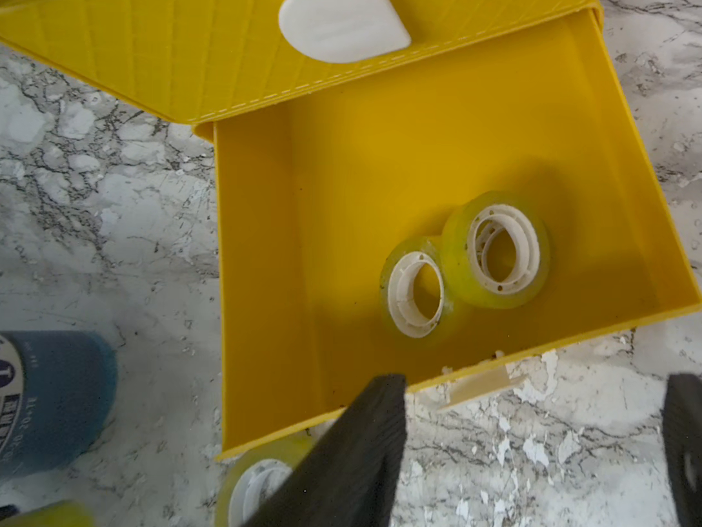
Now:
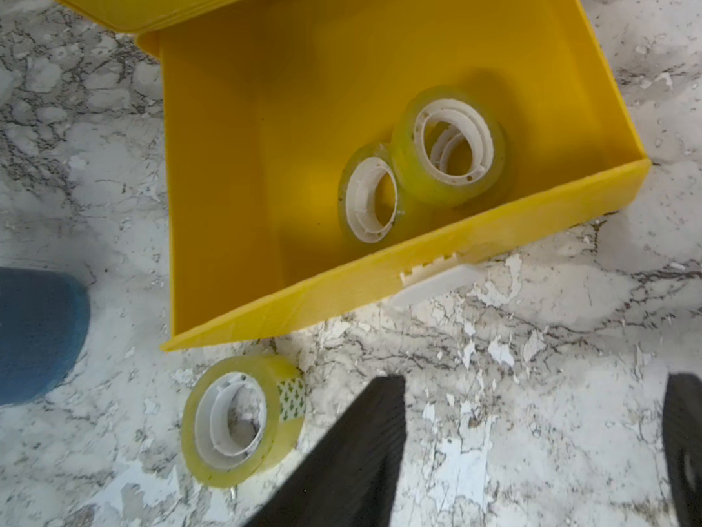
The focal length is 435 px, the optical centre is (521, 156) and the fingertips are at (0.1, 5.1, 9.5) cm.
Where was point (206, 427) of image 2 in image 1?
[239, 510]
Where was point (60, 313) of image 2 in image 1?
[91, 381]
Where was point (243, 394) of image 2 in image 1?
[274, 477]
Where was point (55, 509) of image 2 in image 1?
out of view
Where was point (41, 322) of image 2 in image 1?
[73, 392]
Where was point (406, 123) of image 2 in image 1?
[460, 230]
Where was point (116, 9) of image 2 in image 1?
[180, 105]
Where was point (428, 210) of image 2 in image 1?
[471, 309]
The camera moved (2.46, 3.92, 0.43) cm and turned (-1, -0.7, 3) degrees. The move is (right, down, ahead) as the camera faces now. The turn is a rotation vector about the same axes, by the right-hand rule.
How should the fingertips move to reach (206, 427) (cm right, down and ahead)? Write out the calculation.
Same point in image 1: (239, 510)
Lens distortion: small
Without the rotation = (239, 510) rotated by (1, 0.7, -3) degrees = (269, 509)
Disparity in y = 509 - 427 = 82 px
Pixels from centre = 509 - 156 = 353 px
Depth = (focal length × move down - pixels from centre × move ahead) / disparity = (435 × 3.92 - 353 × 0.43) / 82 = (1705.2 - 151.79) / 82 = 1553.41 / 82 = 18.9 cm
Right of the camera ≈ -13.7 cm
Down from the camera ≈ 11.0 cm
Offset = (right, down, depth) - fingertips = (-13.7, 11.0, 18.9) - (0.1, 5.1, 9.5) = (-13.8, 5.9, 9.4) cm
Between the fingers? no
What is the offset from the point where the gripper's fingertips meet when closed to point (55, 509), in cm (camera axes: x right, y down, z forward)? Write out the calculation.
Same point in image 1: out of view, so can't triangulate
Depth ≈ 20.6 cm
Right of the camera ≈ -22.2 cm
Down from the camera ≈ 15.6 cm
Offset = (right, down, depth) - fingertips = (-22.2, 15.6, 20.6) - (0.1, 5.1, 9.5) = (-22.3, 10.5, 11.1) cm
Between the fingers? no
